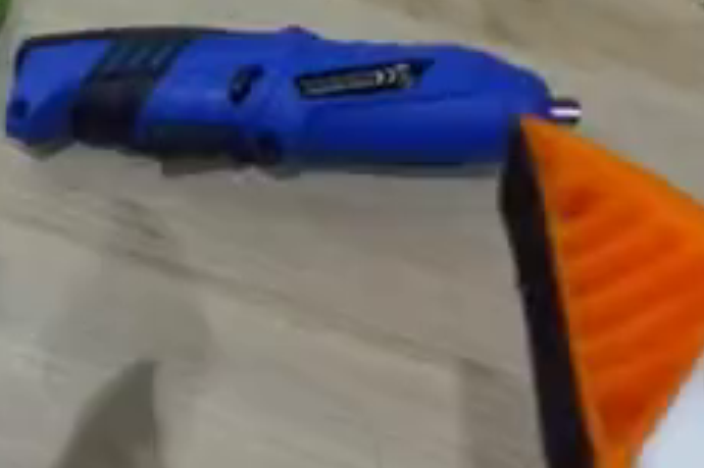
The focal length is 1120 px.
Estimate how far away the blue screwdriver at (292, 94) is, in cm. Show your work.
Physical size ≈ 5.4 cm
Endpoints: (292, 29), (292, 172)
Apparent size = 172 - 29 = 143 px
Depth = focal length × physical size / apparent size = 1120 × 5.4 / 143 = 42.3 cm
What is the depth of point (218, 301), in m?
0.423
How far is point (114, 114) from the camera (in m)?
0.417
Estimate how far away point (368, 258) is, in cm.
43.0
